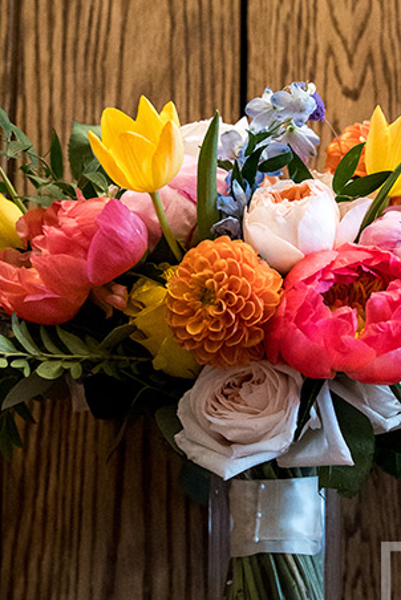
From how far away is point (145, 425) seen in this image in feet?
3.31

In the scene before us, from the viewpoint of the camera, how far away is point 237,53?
3.47 feet

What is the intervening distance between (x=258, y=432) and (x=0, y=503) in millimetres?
403

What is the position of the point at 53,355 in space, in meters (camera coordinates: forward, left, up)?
(0.76, 0.10, -0.04)

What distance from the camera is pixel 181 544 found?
3.30 feet

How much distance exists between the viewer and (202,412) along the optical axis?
2.39ft

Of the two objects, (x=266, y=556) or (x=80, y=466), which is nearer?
(x=266, y=556)

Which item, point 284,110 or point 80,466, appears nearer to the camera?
point 284,110

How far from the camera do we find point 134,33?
3.50 ft

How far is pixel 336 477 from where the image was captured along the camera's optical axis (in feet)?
2.56

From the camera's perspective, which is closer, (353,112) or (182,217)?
(182,217)

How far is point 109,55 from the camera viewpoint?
1063 millimetres

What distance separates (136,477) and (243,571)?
0.78 ft

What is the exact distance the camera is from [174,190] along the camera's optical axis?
0.78 metres

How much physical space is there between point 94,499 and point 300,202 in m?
0.42

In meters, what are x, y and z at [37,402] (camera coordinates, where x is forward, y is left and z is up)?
(1.02, 0.16, -0.10)

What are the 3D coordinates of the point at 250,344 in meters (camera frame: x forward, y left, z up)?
(0.71, -0.03, -0.03)

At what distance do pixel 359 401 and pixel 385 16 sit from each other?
1.59 ft

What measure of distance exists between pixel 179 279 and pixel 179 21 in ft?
1.44

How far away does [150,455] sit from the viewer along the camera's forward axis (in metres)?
1.01

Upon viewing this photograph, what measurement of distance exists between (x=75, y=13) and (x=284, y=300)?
19.9 inches
